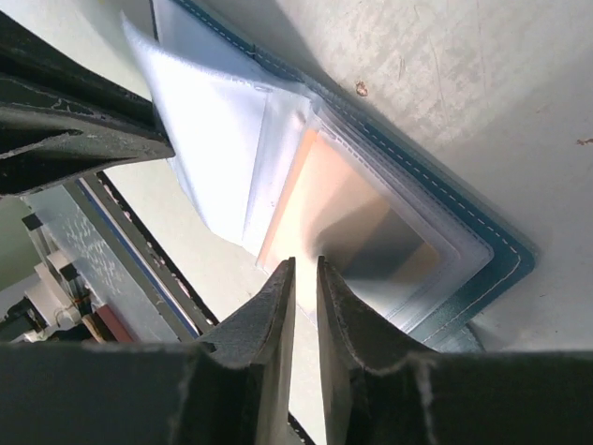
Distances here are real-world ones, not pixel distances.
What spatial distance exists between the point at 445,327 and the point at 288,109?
0.278ft

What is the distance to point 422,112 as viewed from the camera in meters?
0.101

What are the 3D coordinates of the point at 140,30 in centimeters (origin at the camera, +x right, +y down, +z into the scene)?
(-6.8, -8.3, 17.6)

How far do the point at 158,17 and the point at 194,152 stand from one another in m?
0.050

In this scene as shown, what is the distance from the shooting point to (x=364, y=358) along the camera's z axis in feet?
0.214

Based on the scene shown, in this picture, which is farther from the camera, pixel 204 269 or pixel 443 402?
pixel 204 269

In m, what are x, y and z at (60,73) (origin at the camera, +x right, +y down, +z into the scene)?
(-0.089, -0.056, 0.154)

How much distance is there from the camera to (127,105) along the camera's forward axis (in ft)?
0.552

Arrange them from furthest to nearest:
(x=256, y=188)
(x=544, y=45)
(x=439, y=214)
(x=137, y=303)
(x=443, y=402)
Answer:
1. (x=137, y=303)
2. (x=256, y=188)
3. (x=439, y=214)
4. (x=544, y=45)
5. (x=443, y=402)

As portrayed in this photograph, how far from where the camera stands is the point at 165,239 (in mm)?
305

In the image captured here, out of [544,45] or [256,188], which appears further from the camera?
[256,188]

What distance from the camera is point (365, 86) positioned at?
0.109m

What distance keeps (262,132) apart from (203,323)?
0.812 feet

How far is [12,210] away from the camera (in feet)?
5.139

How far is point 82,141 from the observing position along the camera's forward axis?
0.165 m

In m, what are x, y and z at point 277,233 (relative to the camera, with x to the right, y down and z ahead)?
(-0.007, 0.004, 0.161)

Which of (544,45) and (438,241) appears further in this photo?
(438,241)

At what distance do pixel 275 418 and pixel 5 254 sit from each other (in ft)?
6.760

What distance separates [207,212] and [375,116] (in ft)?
0.331

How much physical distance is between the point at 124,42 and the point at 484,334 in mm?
199

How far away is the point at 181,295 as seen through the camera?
1.136 ft

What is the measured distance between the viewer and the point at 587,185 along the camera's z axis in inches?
3.24

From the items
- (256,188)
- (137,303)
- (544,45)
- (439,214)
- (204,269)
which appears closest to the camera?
(544,45)
